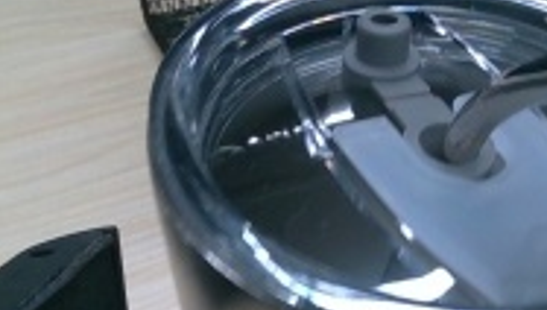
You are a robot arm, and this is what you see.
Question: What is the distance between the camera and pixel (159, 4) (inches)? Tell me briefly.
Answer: I'd estimate 17.5in.

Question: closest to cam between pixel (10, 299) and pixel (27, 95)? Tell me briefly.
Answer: Pixel (10, 299) is nearer the lens.

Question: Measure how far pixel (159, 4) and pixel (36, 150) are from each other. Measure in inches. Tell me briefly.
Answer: About 5.8in.

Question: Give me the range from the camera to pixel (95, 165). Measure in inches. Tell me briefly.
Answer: Approximately 13.0in.

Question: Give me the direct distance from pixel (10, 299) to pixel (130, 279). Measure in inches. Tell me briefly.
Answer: That's roughly 8.1in.

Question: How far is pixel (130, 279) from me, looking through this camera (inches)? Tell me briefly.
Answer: Somewhere near 10.8in.

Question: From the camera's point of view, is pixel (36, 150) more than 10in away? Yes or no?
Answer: Yes.

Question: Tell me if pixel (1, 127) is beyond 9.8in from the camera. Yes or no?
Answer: Yes.

